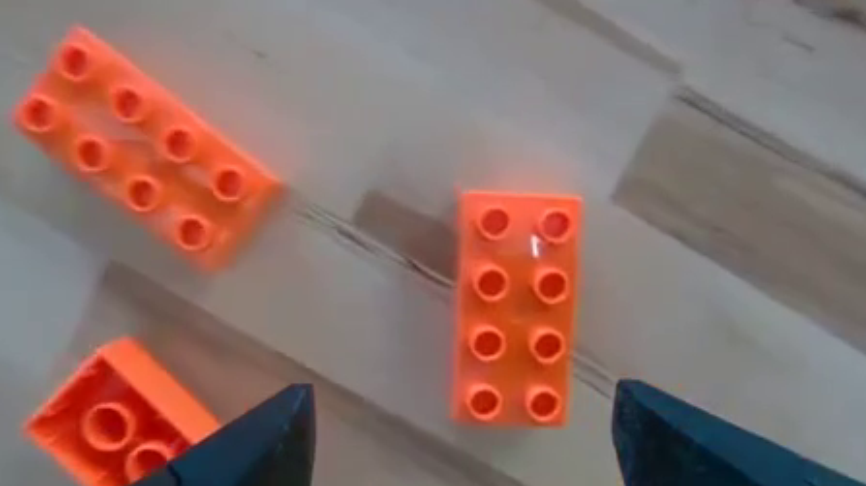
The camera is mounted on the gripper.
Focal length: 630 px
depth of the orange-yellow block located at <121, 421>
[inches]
About 6.7 in
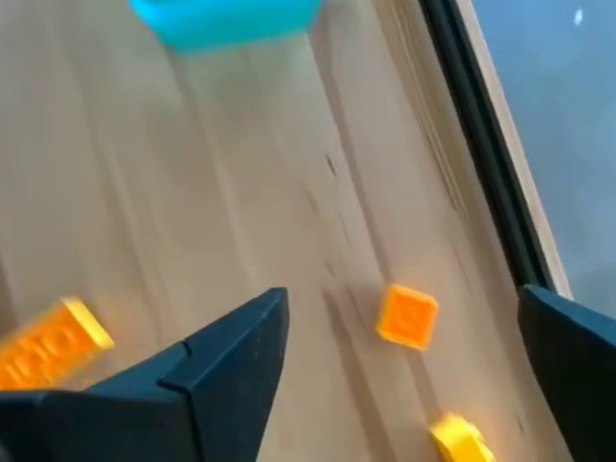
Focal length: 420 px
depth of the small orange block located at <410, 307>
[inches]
About 10.7 in
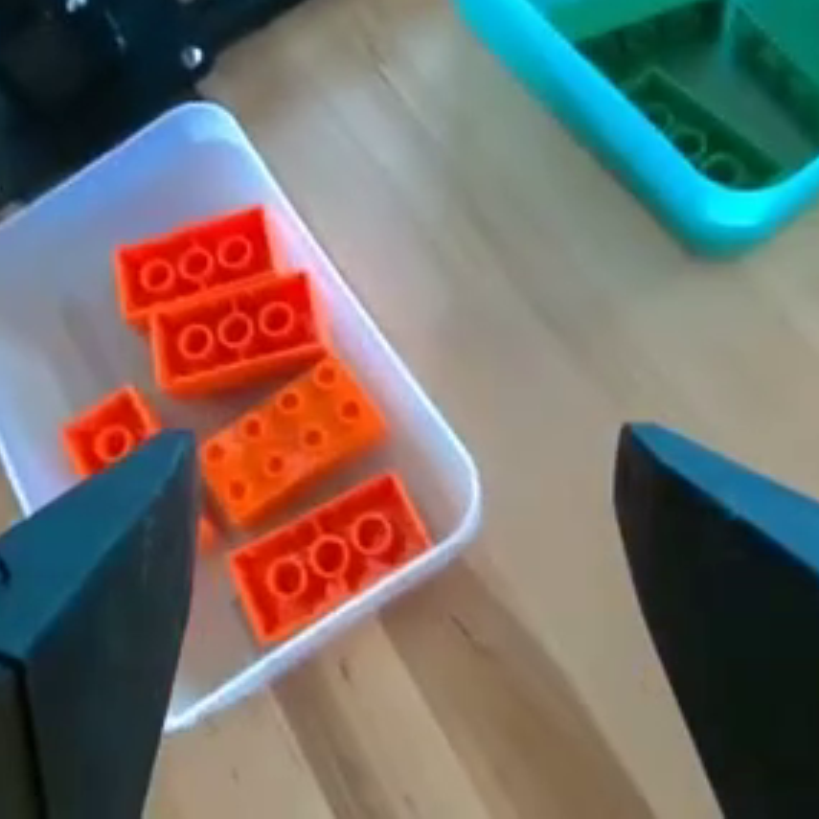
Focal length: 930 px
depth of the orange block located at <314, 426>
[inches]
About 12.8 in
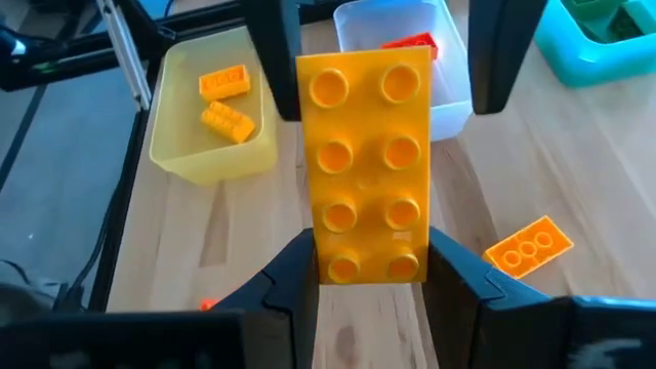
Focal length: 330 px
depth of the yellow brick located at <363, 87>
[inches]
About 3.1 in
